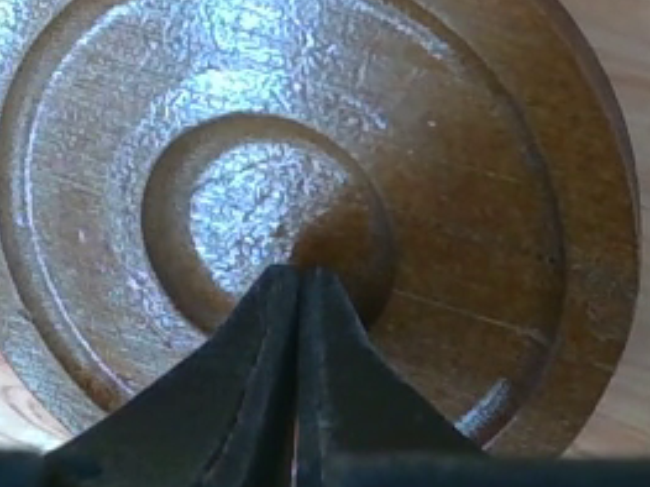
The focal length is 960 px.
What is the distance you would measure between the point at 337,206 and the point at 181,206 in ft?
0.081

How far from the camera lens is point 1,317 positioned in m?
0.163

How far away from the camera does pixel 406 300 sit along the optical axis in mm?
142

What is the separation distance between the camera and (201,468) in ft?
0.254

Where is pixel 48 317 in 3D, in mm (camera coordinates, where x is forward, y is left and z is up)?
(161, 46, -12)

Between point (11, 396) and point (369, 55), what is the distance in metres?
0.105

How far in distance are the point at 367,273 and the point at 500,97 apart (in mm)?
34

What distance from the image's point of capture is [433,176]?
0.132 metres

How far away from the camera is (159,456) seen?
80mm

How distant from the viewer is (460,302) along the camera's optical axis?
5.50 inches

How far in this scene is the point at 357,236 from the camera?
14.0cm

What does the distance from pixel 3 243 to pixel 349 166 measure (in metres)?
0.060

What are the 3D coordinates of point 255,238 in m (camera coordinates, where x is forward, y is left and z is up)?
(0.145, 0.010, 0.001)

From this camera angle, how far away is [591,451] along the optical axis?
156 millimetres

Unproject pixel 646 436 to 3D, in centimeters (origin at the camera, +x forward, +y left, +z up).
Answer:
(15.1, -5.0, -3.0)

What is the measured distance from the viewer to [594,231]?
12.8 cm
